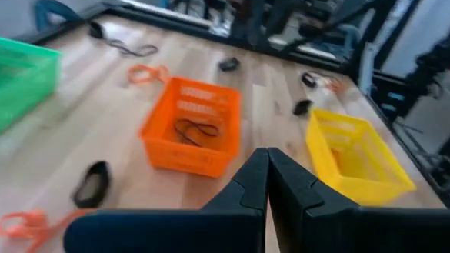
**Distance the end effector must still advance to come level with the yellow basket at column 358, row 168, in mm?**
258

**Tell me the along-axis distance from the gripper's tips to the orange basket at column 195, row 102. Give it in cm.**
29.0

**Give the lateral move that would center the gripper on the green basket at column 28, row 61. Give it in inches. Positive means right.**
-12.9

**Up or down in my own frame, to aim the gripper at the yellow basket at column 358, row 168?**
down

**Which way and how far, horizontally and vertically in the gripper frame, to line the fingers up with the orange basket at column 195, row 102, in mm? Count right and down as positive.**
-93, 61

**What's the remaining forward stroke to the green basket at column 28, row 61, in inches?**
10.4

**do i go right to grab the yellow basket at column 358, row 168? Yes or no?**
yes

